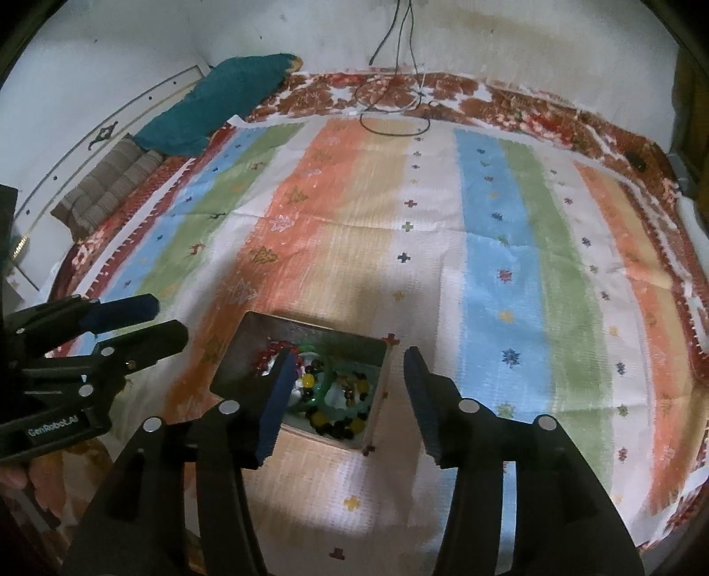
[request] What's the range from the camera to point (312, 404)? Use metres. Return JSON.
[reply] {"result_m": 0.246}
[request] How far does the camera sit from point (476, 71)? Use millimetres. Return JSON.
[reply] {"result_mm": 641}
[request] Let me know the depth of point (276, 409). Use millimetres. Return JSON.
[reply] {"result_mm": 86}
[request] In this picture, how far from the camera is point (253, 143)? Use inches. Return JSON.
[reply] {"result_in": 23.4}
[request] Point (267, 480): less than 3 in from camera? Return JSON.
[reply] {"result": false}
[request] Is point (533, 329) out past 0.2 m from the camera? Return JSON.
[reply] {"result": true}
